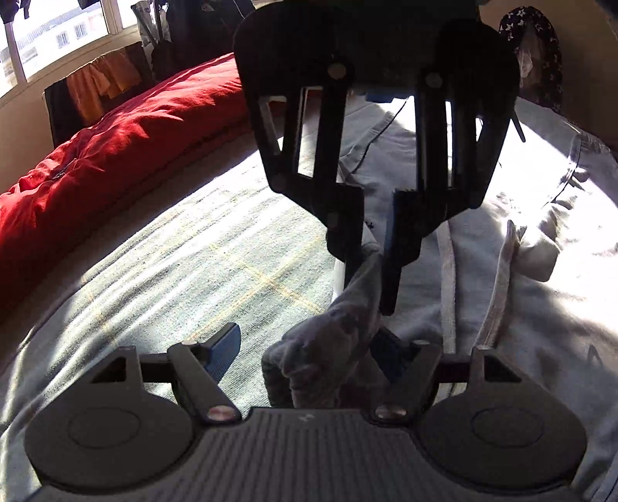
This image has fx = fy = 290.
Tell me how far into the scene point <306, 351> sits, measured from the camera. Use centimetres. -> roughly 10.1 cm
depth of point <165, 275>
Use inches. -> roughly 11.9 in
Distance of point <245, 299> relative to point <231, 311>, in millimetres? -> roughly 18 mm
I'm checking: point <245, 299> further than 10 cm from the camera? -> yes
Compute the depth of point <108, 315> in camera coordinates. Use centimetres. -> roughly 26.9 cm
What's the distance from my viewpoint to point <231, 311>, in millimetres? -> roughly 255 mm
